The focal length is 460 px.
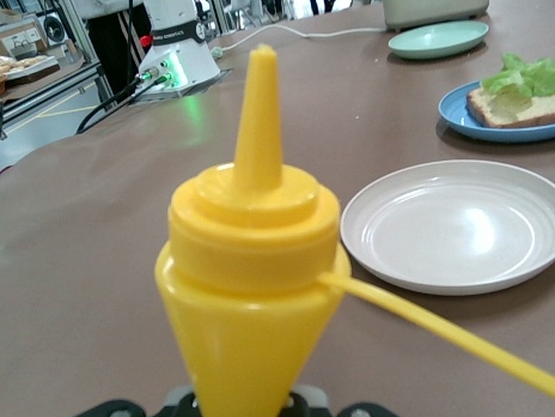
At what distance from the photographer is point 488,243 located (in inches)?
15.59

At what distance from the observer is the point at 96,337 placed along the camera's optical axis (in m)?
0.428

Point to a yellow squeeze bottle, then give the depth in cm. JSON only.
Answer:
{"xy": [248, 270], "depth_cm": 9.0}

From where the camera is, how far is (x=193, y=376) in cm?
10.6

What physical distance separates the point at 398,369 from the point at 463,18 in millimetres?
1003

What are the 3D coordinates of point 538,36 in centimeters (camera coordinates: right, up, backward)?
(49.7, 32.7, -85.6)

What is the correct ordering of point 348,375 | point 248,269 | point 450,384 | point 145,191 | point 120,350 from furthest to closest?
1. point 145,191
2. point 120,350
3. point 348,375
4. point 450,384
5. point 248,269

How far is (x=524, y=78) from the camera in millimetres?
578

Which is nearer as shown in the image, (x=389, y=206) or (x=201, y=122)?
(x=389, y=206)

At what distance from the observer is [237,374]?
0.325 ft

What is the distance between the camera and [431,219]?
0.444 m

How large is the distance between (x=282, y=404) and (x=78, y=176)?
772mm

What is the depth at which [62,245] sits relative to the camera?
0.597m

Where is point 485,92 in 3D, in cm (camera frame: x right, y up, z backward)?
(28.5, 15.9, -62.4)

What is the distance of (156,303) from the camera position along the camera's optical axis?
0.450 meters

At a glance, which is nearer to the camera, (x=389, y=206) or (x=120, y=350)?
(x=120, y=350)

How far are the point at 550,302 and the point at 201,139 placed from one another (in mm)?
608

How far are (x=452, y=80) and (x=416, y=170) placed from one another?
0.349 metres
